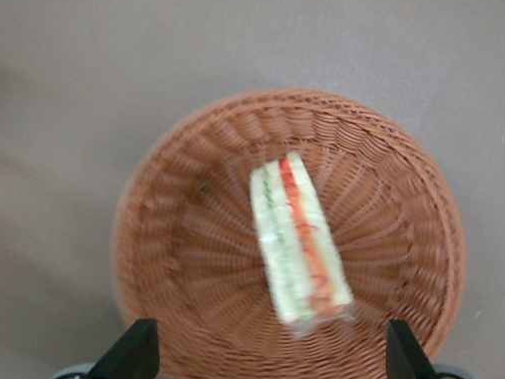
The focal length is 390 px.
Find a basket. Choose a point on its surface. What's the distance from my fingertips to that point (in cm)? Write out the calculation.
Where the fingertips would meet: pixel (275, 325), depth ~ 16.3 cm
Basket: pixel (181, 256), depth ~ 35.8 cm
Ahead = object depth - fingertip depth = 35.8 - 16.3 = 19.5 cm
Right of the fingertips ~ -10.1 cm
Down from the fingertips ~ -0.1 cm
Distance = sqrt(ahead**2 + right**2 + down**2) = sqrt(19.5**2 + (-10.1)**2 + (-0.1)**2) = 22.0 cm
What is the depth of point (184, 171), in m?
0.330
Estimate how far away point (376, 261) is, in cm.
35.8
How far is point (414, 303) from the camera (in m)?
0.346
